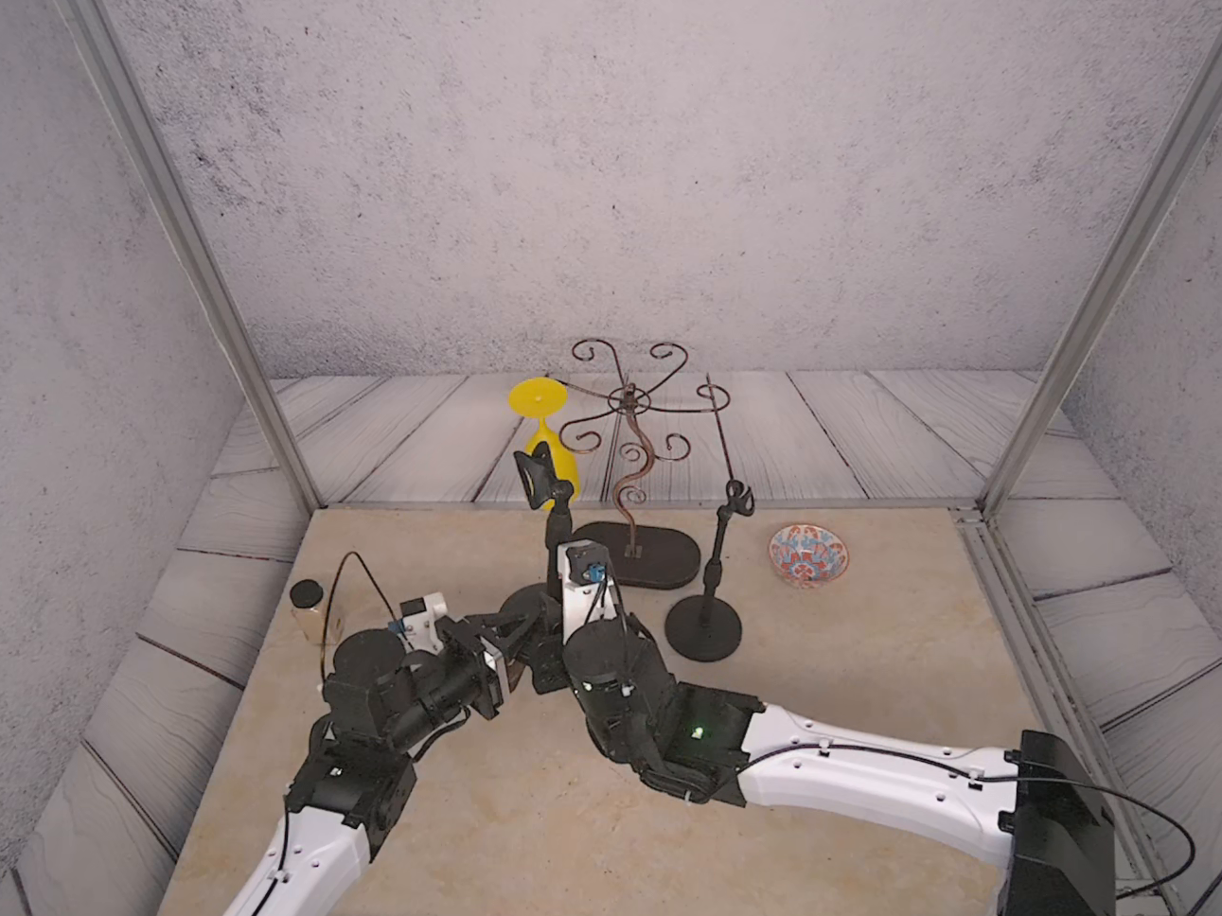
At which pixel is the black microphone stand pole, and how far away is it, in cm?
(735, 493), 92.4 cm
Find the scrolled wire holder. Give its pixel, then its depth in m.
(632, 403), 0.920 m
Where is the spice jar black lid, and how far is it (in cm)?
(307, 592), 100.1 cm
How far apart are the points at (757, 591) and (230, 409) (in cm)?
83.2
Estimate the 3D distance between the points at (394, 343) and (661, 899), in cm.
83.3
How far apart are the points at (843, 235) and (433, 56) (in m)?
0.532
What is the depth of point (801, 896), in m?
0.827
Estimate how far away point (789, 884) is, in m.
0.837
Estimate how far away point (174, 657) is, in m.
0.883
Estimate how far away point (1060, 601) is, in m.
1.104
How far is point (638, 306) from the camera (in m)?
1.002
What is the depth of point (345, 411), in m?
1.129
